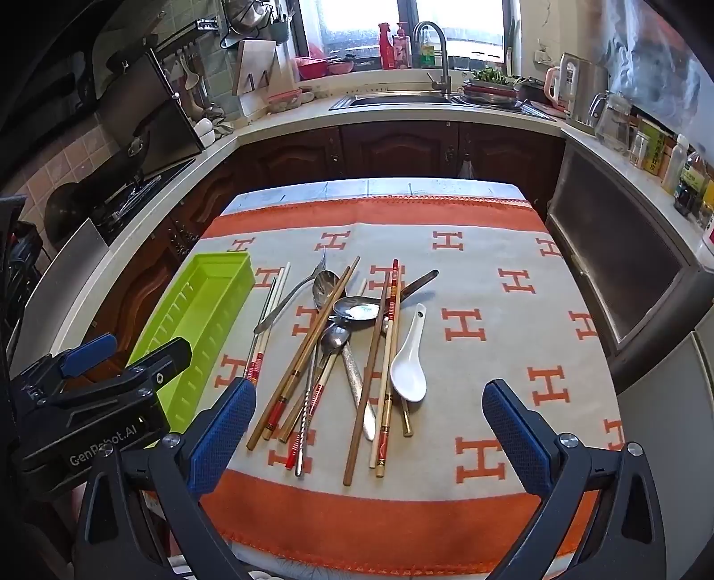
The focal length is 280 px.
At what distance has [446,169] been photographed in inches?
31.04

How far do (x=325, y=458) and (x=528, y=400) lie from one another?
20.6cm

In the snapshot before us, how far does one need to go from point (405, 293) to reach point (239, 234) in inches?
13.61

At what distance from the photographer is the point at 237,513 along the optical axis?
183 millimetres

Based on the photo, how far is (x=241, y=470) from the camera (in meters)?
0.213

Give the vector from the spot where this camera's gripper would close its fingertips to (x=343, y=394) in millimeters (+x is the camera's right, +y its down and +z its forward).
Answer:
(-26, 51, 132)

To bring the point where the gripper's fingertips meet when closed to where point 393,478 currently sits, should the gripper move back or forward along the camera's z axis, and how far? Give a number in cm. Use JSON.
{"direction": "forward", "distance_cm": 7.5}

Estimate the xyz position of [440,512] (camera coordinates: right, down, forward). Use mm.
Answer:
(60, 175, 179)

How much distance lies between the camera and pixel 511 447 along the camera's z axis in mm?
81

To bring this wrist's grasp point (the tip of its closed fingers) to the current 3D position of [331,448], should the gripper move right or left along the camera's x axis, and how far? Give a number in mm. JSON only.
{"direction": "left", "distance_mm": 36}

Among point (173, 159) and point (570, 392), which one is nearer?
point (570, 392)

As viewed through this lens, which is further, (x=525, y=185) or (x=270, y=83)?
(x=270, y=83)

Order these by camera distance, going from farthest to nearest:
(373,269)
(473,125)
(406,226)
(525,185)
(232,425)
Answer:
(525,185), (473,125), (406,226), (373,269), (232,425)

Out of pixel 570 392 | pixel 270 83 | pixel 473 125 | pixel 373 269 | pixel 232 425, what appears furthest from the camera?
pixel 270 83

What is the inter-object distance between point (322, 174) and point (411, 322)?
0.719 meters

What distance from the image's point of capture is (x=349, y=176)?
32.79 inches

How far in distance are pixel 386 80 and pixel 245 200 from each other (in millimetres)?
969

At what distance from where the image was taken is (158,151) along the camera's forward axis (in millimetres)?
619

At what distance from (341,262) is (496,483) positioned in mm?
332

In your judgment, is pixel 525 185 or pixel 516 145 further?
pixel 525 185

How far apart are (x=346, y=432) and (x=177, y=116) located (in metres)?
0.937

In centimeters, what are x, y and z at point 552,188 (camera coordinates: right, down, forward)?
(65.7, -42.2, 75.7)

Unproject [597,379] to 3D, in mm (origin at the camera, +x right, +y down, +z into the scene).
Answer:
(265, 85, 227)

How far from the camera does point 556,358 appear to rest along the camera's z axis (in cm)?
25.4

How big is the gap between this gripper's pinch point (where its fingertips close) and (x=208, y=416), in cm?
7.7

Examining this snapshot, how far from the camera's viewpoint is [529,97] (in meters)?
0.775

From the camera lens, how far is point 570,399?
0.728 feet
